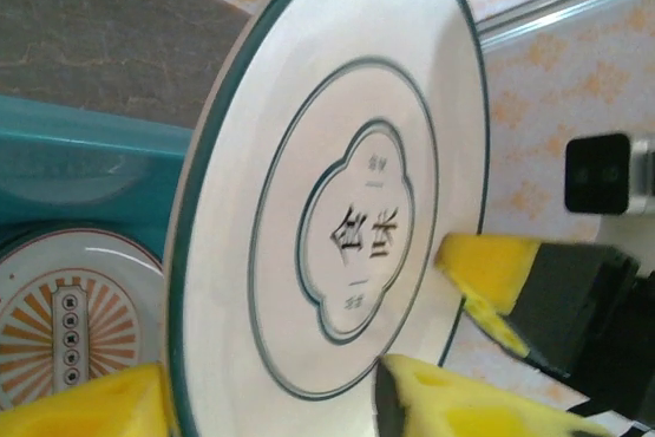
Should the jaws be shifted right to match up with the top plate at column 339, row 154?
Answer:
yep
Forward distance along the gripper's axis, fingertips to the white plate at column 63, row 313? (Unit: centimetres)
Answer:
18.8 cm
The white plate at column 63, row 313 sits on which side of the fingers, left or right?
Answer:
left
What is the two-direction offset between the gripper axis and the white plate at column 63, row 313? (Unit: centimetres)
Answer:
left 15.1 cm / down 13.6 cm
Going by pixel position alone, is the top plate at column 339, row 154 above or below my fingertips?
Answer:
above
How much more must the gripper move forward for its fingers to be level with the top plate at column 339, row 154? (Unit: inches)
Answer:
2.9 in
